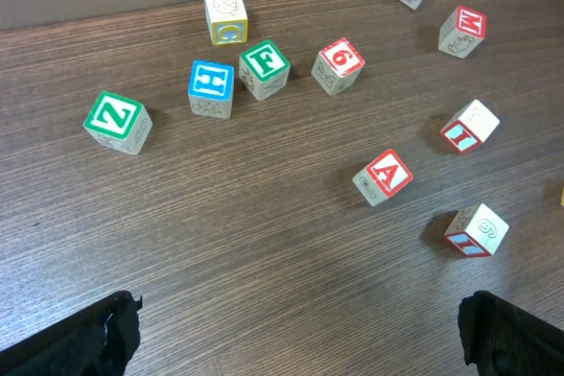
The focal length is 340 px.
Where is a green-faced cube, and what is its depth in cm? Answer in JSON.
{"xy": [264, 63], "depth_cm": 25.8}
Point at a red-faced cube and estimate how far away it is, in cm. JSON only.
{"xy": [338, 63], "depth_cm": 27.2}
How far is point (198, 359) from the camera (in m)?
0.225
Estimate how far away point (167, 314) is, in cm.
22.9
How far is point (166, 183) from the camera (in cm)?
25.1
